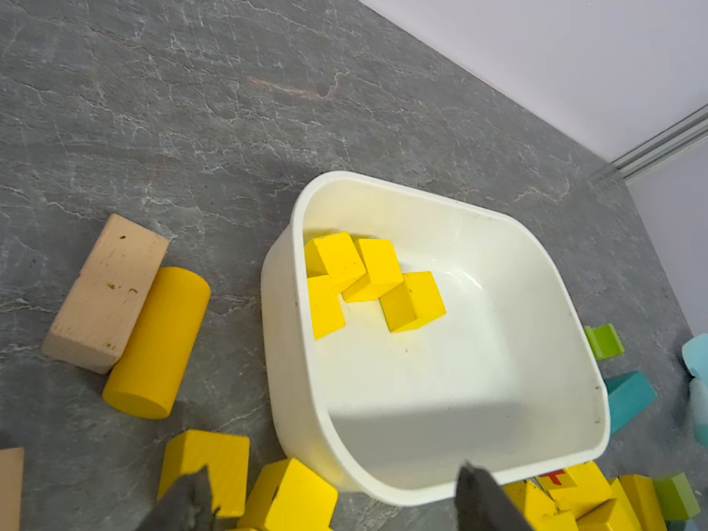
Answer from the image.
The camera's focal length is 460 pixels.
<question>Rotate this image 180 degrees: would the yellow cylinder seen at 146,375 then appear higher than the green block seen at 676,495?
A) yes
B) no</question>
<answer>B</answer>
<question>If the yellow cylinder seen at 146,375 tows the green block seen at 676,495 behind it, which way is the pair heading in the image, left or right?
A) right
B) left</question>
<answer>B</answer>
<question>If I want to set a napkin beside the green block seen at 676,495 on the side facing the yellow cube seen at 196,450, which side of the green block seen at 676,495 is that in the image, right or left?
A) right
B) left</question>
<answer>B</answer>
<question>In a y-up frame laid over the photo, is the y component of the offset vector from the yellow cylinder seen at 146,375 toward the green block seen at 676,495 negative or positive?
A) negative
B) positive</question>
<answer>A</answer>
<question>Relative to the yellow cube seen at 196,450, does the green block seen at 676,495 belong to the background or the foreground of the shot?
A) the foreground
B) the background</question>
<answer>B</answer>
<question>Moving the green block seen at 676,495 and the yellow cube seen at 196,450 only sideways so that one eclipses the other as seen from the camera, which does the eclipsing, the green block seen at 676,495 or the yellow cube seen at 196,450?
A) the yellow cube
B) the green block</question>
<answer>A</answer>
